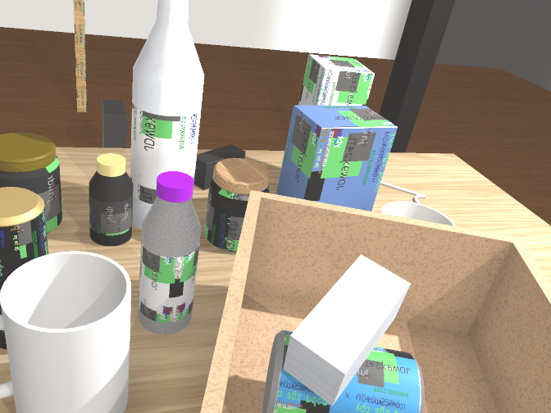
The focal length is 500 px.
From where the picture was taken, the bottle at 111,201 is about 53.2 cm away.
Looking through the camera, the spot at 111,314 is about 31.8 cm away.
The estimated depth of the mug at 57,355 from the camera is 30.7 cm.
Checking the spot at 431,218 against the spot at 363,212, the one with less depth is the spot at 363,212.
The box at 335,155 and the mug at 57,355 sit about 34.0 cm from each other.
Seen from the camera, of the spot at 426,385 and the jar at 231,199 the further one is the jar at 231,199.
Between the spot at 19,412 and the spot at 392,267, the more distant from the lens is the spot at 392,267.
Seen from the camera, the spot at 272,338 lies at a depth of 47.8 cm.
